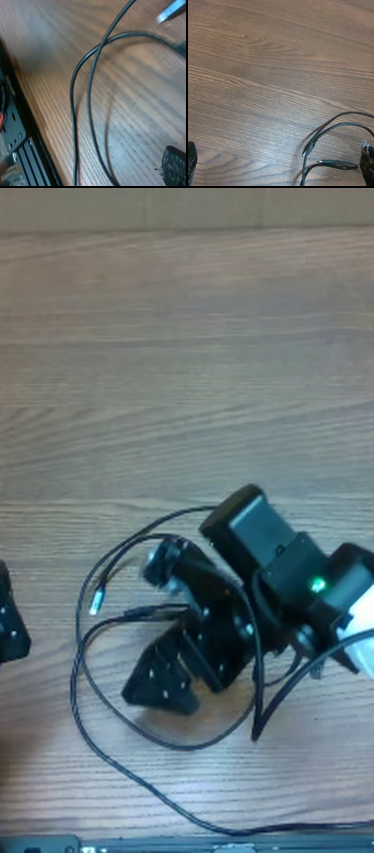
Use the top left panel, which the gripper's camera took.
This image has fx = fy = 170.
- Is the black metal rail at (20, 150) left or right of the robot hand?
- Left for the black metal rail at (20, 150).
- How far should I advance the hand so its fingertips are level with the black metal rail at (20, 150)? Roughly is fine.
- Close to 14cm.
